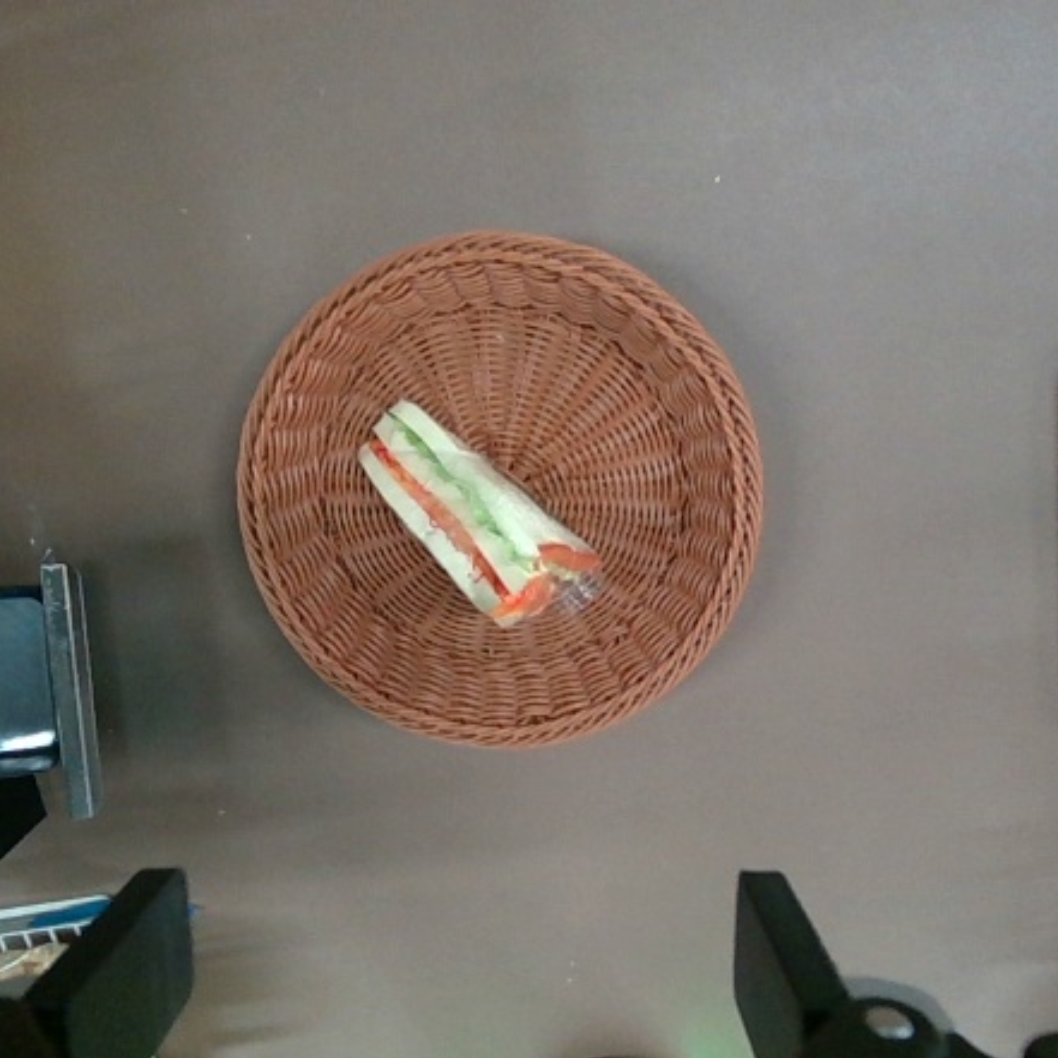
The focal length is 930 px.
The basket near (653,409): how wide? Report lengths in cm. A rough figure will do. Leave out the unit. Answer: 29
